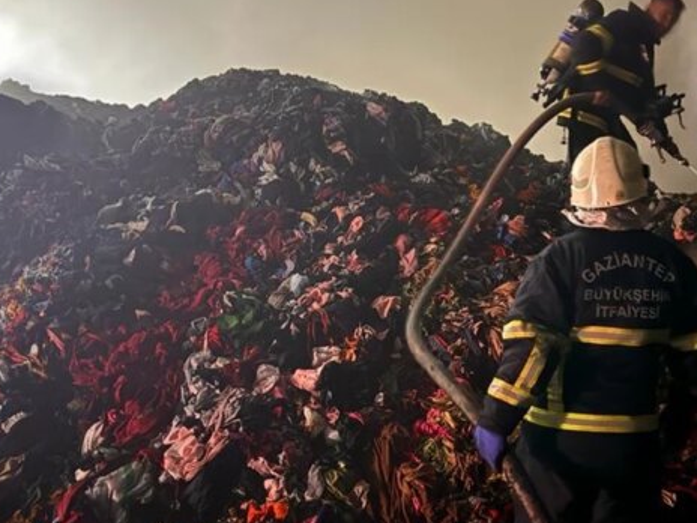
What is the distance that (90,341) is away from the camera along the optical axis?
235 inches

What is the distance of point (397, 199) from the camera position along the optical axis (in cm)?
715

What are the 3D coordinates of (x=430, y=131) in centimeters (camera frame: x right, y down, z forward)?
(132, -203, 953)

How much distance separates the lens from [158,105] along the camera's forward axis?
42.0 feet

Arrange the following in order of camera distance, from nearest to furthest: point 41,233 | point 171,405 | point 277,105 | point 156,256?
point 171,405 → point 156,256 → point 41,233 → point 277,105

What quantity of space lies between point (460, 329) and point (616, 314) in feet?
8.62

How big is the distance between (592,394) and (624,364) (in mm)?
163

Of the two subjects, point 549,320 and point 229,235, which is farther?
point 229,235

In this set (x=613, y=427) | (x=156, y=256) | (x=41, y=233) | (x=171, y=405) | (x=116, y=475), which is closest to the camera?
(x=613, y=427)

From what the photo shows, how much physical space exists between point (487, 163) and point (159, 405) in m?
5.93

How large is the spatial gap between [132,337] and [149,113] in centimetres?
777

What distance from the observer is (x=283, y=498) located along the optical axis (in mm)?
3894

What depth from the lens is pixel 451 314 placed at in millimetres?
4914

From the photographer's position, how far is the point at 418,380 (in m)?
4.65

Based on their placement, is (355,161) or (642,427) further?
(355,161)

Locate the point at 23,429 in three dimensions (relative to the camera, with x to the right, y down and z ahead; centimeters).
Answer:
(-262, 138, 518)

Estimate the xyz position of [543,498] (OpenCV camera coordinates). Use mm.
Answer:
(762, 929, 2194)

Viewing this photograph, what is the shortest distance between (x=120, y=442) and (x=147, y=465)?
58cm

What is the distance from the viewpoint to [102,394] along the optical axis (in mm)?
5383

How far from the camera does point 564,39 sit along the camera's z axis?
4402 mm

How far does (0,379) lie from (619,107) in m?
5.67

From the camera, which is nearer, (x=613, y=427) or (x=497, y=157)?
(x=613, y=427)

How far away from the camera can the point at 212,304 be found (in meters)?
6.16
